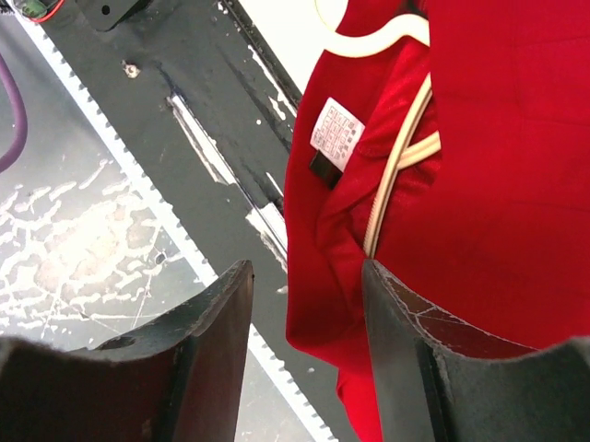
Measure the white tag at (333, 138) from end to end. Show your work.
True size ≈ 3.0 cm
Opposite edges: (325, 155), (348, 110)
Apparent size = sqrt((348 - 325)^2 + (155 - 110)^2) = 51 px
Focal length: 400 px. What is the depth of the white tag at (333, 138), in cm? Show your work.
Distance from the camera = focal length * true size / apparent size = 400 * 3.0 / 51 = 23.5 cm
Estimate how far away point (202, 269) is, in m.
0.291
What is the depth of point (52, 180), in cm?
30.1
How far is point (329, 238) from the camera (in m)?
0.227
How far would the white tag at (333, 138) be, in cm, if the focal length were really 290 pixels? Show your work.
Distance from the camera = focal length * true size / apparent size = 290 * 3.0 / 51 = 17.1 cm
